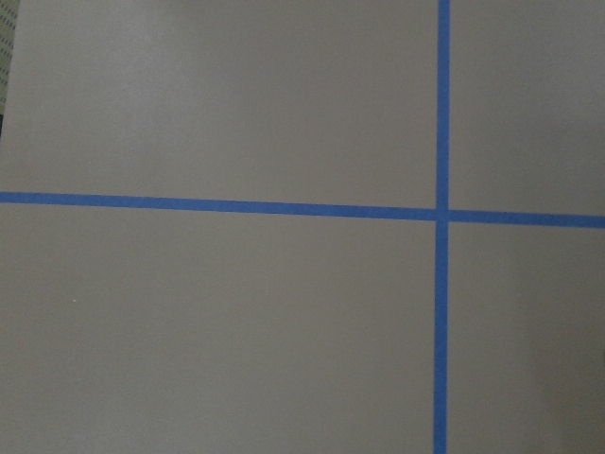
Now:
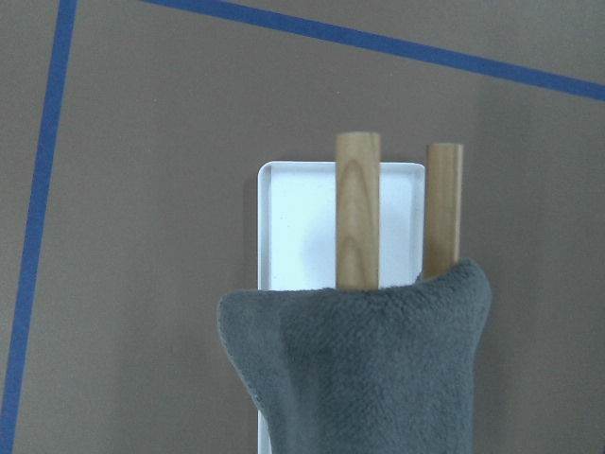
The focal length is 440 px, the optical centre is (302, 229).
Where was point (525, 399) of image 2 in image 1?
out of view
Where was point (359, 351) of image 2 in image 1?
out of view
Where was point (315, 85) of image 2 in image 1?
out of view
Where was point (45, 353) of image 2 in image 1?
out of view
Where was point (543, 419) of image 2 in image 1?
out of view
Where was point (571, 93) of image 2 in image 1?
out of view
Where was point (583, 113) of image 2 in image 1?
out of view
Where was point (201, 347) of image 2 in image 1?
out of view
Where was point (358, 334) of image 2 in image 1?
out of view
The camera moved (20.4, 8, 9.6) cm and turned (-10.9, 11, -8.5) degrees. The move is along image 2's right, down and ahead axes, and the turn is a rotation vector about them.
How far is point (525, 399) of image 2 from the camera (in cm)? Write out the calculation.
Same point in image 1: out of view, so can't triangulate
Depth ≈ 29.6 cm
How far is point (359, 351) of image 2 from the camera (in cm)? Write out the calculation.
Same point in image 1: out of view, so can't triangulate
Depth ≈ 11.6 cm
